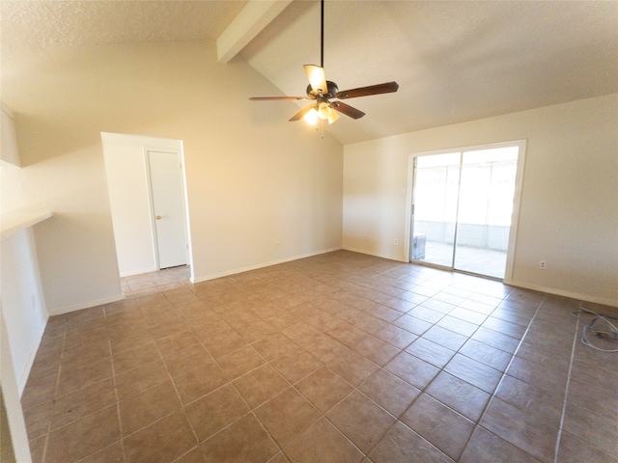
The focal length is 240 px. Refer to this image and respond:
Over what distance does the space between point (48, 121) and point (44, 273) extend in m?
1.71

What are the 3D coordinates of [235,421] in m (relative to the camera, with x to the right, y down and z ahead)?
(-0.47, 1.20, 1.55)

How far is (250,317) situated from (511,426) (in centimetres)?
235

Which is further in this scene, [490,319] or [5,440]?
[490,319]

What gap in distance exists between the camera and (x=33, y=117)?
8.60 ft

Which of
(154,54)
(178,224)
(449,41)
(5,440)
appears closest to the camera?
(5,440)

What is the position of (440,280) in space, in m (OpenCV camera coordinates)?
(2.16, 0.80, 4.01)

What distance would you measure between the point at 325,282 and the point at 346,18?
3.46 m

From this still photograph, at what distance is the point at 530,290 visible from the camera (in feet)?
11.6

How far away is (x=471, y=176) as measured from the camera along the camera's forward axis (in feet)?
17.5

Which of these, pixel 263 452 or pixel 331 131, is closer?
pixel 263 452

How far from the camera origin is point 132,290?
144 inches

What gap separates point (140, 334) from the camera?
8.27 ft

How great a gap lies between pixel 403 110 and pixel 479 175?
3122 millimetres

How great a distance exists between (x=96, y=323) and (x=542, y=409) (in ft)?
13.3

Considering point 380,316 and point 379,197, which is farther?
point 379,197

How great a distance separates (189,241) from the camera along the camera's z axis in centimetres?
388

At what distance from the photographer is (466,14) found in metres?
2.39

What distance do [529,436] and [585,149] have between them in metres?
3.48

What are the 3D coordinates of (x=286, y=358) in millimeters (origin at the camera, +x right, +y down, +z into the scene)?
(-198, 1108, 2137)

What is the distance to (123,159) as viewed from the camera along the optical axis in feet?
13.6

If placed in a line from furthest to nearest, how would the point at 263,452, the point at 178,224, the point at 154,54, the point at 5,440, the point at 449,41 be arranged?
the point at 178,224 → the point at 154,54 → the point at 449,41 → the point at 263,452 → the point at 5,440

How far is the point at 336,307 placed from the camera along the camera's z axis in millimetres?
3078
